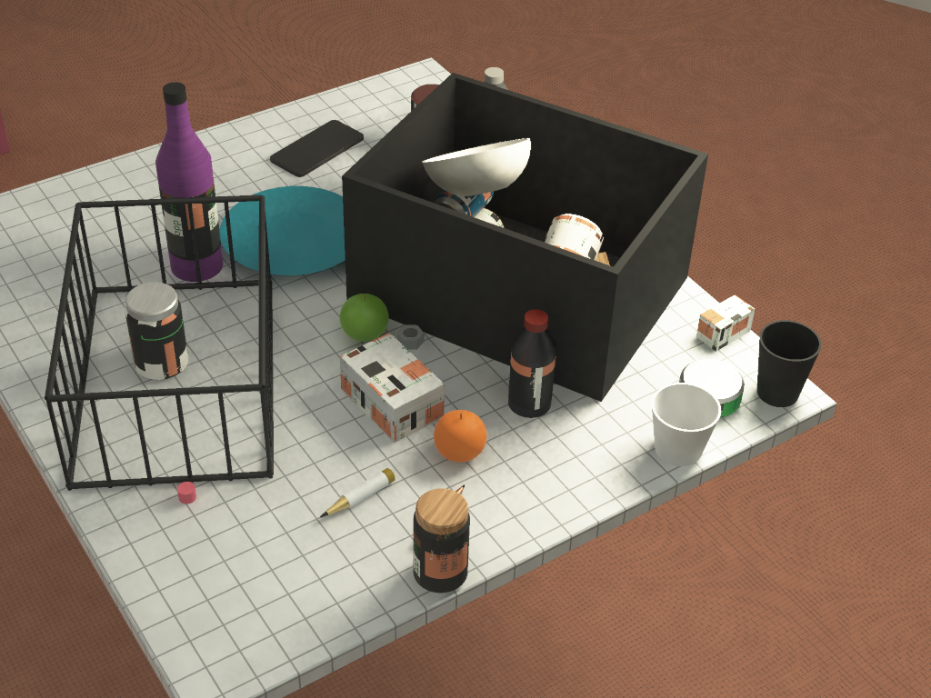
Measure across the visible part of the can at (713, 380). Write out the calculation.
True size ≈ 8.6 cm
Edges: (692, 362), (739, 403)
Size in the image = √((739 − 692)² + (403 − 362)²) = 62 px
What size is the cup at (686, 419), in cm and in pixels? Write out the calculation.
True size ≈ 10.5 cm
Edges: (686, 383), (686, 465)
Size in the image = 465 − 383 = 82 px
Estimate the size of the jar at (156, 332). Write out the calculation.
True size ≈ 12.9 cm
Edges: (148, 283), (165, 378)
Size in the image = √((165 − 148)² + (378 − 283)²) = 97 px
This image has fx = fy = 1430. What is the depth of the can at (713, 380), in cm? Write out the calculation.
Depth = focal length × true size ÷ size in the image = 1430 × 8.6 ÷ 62 = 198.4 cm
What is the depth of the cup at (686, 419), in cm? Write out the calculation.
Depth = focal length × true size ÷ size in the image = 1430 × 10.5 ÷ 82 = 183.1 cm
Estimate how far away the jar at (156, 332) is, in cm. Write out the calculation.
Depth = focal length × true size ÷ size in the image = 1430 × 12.9 ÷ 97 = 190.2 cm
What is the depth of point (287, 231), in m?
2.146
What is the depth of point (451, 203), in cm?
201.2
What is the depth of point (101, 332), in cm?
197.5
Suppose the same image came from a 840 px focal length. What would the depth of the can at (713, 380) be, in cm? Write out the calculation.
Depth = focal length × true size ÷ size in the image = 840 × 8.6 ÷ 62 = 116.5 cm
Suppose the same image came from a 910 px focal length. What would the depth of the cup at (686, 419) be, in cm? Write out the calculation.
Depth = focal length × true size ÷ size in the image = 910 × 10.5 ÷ 82 = 116.5 cm
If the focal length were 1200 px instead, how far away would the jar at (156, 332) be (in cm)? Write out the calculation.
Depth = focal length × true size ÷ size in the image = 1200 × 12.9 ÷ 97 = 159.6 cm
